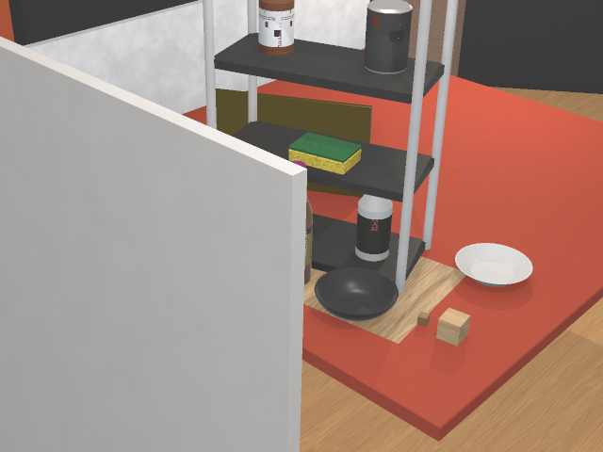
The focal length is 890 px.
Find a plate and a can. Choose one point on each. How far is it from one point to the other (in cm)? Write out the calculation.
Plate: pixel (494, 264), depth ≈ 169.1 cm
Can: pixel (387, 36), depth ≈ 146.6 cm
Difference in the image plane ≈ 44.3 cm
Depth difference = 169.1 - 146.6 = 22.5 cm
Total distance = √(difference in the image plane² + depth difference²) = √(44.3² + 22.5²) = 49.7 cm
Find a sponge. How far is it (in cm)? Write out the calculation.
Location: (325, 153)
Edge pixels: (291, 144), (358, 161)
Size in pixels = √((358 - 291)² + (161 - 144)²) = 69 px
Actual size ≈ 12.5 cm
Distance = focal length · actual size / size in pixels = 890 · 12.5 / 69 = 161.2 cm
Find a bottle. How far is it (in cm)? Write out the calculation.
Location: (373, 228)
Edge pixels: (357, 226), (390, 229)
Size in pixels = √((390 - 357)² + (229 - 226)²) = 33 px
Actual size ≈ 6.0 cm
Distance = focal length · actual size / size in pixels = 890 · 6.0 / 33 = 161.8 cm
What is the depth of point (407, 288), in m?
1.621
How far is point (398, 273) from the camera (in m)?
1.588
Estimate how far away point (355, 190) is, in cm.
155.4
